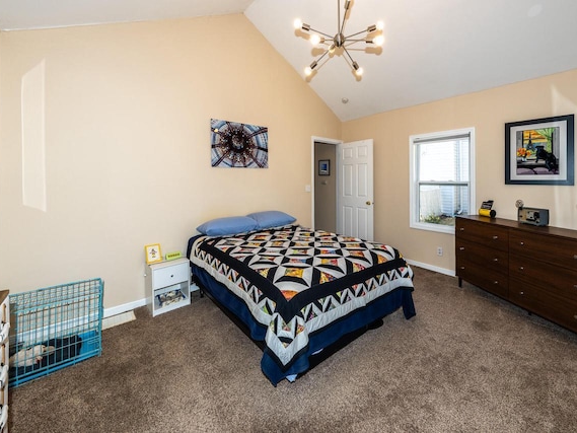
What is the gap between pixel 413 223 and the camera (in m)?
4.14

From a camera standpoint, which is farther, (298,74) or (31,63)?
(298,74)

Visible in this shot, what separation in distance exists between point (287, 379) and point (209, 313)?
126cm

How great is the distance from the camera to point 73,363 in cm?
208

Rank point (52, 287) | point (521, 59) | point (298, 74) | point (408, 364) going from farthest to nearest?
point (298, 74) > point (521, 59) > point (52, 287) > point (408, 364)

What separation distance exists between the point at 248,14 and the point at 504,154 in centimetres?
364

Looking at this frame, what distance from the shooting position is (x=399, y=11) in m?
2.85

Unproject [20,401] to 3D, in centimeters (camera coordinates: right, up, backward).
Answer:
(-164, -113, -173)

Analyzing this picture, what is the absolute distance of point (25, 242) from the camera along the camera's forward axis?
2.41m

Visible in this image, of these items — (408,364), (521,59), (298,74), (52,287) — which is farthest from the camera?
(298,74)

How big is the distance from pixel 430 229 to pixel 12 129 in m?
4.67

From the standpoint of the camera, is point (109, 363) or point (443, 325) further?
point (443, 325)

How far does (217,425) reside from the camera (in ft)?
5.06

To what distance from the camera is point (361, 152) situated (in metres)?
4.61

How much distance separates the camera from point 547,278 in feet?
7.60

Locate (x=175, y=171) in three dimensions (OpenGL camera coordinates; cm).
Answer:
(-128, 51, -318)

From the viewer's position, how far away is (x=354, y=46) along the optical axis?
3457 millimetres

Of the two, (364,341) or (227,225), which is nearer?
(364,341)

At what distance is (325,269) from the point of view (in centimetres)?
207

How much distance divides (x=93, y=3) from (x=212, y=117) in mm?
1420

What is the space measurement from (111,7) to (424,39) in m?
3.09

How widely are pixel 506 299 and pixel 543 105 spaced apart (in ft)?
6.72

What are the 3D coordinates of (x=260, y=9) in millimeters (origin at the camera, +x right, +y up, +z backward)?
(-355, 2621, -3510)
